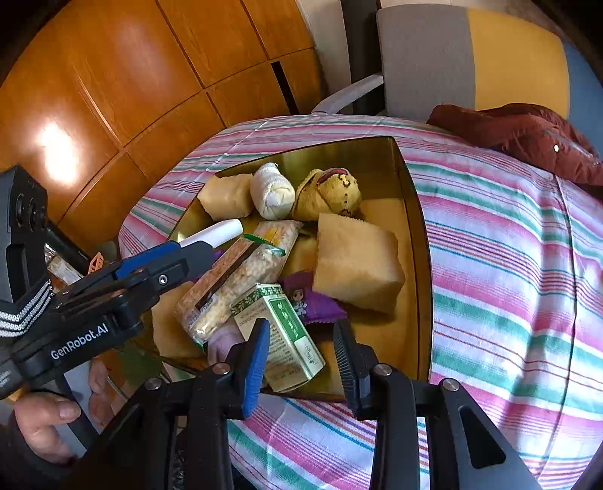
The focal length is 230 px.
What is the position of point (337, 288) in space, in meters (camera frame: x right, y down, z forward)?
(0.024, 0.016, 0.153)

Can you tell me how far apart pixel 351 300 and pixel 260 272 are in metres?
0.074

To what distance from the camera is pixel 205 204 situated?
0.293m

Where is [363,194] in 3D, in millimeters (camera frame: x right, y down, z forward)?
(74, -82, 258)

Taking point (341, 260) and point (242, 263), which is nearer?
point (341, 260)

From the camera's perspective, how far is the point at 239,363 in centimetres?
8.4

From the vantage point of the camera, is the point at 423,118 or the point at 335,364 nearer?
the point at 335,364

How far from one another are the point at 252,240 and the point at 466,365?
8.03 inches

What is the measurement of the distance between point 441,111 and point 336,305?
394mm

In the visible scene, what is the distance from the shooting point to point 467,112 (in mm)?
224

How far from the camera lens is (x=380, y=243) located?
15.8 cm

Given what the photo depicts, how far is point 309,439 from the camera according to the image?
0.439ft

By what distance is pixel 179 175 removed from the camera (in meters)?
0.536

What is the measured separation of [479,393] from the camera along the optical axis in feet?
0.364

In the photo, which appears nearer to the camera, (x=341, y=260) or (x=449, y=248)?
(x=341, y=260)

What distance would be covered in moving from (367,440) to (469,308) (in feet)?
0.420

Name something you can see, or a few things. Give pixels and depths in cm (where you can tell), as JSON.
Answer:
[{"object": "yellow sponge", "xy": [353, 260], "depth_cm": 14.7}, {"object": "gold tray", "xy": [411, 210]}]

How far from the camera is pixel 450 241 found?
0.189 m
